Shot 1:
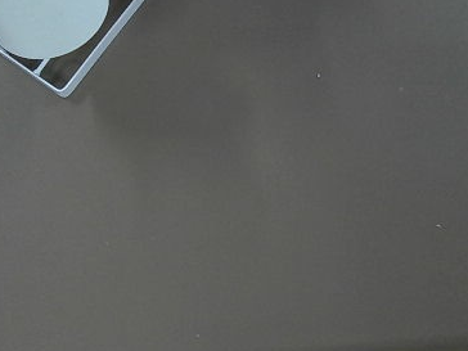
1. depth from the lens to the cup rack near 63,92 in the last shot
About 42.7 cm from the camera.
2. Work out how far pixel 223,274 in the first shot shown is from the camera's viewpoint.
It's 41.7 cm away.
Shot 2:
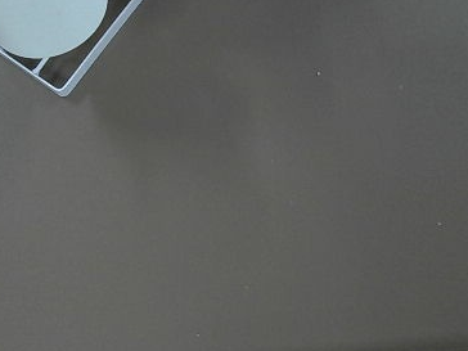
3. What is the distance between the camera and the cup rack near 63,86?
Roughly 42.3 cm.
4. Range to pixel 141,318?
The depth is 40.8 cm.
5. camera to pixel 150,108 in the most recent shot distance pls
Around 43.4 cm.
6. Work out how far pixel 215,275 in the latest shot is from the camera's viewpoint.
Somewhere near 41.5 cm.
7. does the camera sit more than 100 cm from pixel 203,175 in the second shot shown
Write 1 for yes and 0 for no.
0
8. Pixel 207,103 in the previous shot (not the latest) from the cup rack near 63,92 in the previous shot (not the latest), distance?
10.6 cm
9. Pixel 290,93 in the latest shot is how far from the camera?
It's roughly 44.0 cm from the lens.
